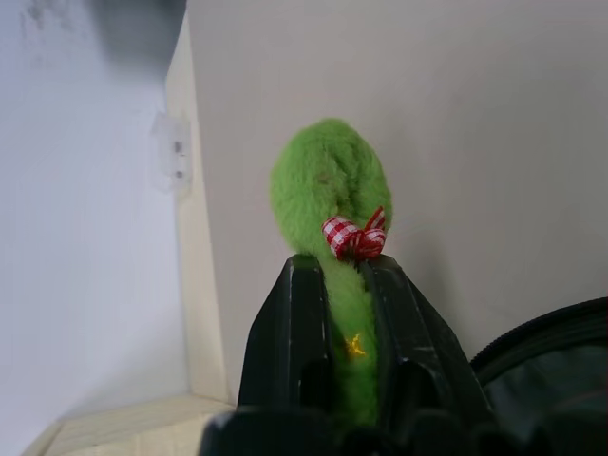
Point to a green plush zipper charm. Answer: (x=332, y=190)
